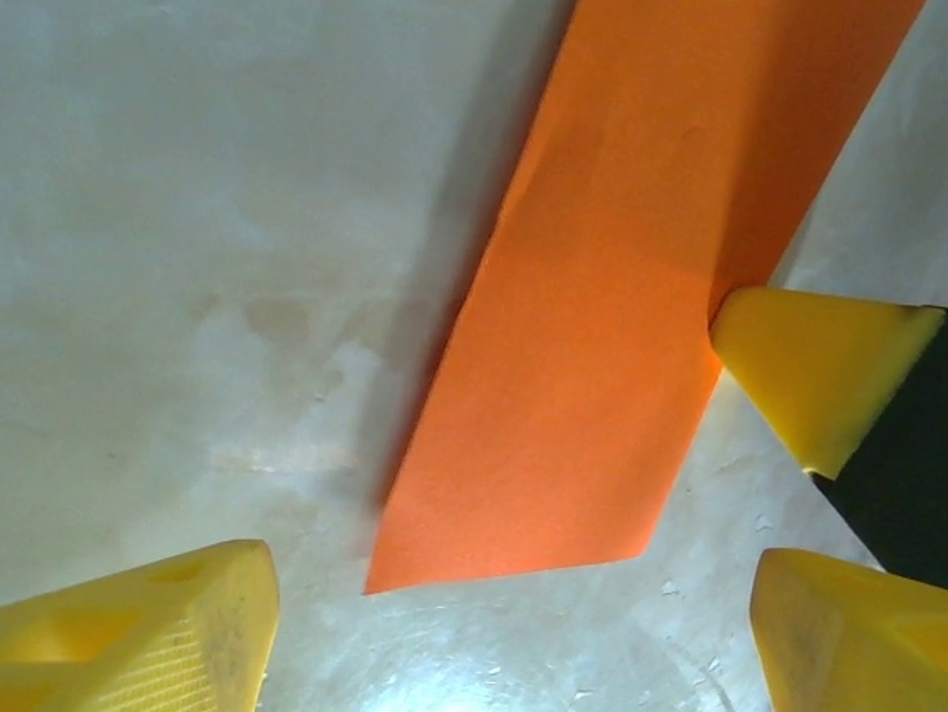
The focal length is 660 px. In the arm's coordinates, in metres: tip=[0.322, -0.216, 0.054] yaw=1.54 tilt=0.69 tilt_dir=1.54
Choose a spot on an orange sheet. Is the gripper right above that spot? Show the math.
Orange sheet: at (724, 59)
Where the gripper would land: (378, 449)
Offset right in the image ≈ 0.084 m
Offset up in the image ≈ 0.064 m
Image right, in the arm's axes = (cos(yaw), sin(yaw)) = (cos(1.54), sin(1.54)) = (0.031, 1.000)
Image up, in the arm's axes = (-sin(yaw), cos(yaw)) = (-1.000, 0.031)
Move = offset right × image right + offset up × image up = 0.084 × (0.031, 1.000) + 0.064 × (-1.000, 0.031) = (-0.061, 0.086) m
New position = tip + move = (0.322, -0.216) + (-0.061, 0.086) = (0.261, -0.130) m
Distance to move = √((-0.061)² + 0.086²) = 0.105 m
Lined up (within 0.02 m)? 0.105 ≥ 0.02, so no
